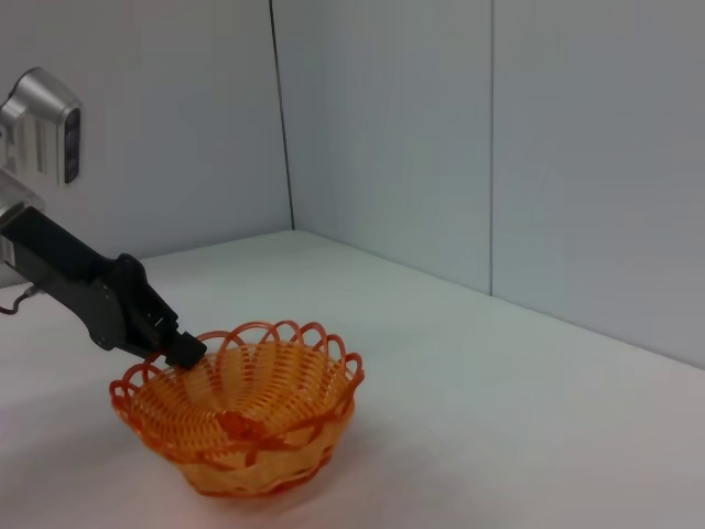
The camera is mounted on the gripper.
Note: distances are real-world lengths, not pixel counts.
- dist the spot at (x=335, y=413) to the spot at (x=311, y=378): 6.4cm.
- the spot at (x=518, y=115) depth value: 56.6cm.
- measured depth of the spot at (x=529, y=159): 56.7cm.
